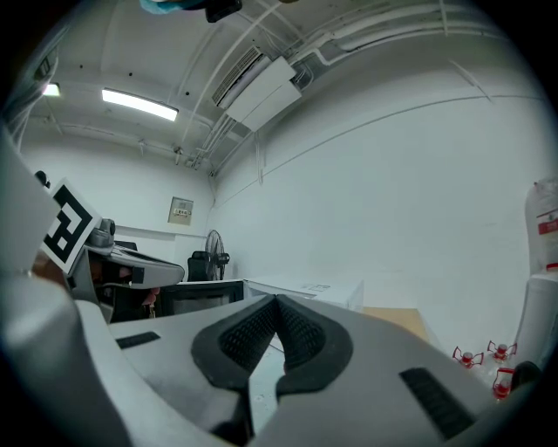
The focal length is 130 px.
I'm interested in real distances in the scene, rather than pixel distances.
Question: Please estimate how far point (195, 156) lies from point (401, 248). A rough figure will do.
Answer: 330 cm.

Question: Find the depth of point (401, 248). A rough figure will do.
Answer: 61 cm.

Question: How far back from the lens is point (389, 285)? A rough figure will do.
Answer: 63 cm.

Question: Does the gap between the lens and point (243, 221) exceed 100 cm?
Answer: Yes.

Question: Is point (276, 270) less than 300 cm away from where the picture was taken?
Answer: Yes.

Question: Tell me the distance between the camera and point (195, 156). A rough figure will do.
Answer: 222 cm.

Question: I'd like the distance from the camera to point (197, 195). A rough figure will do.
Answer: 253 cm.

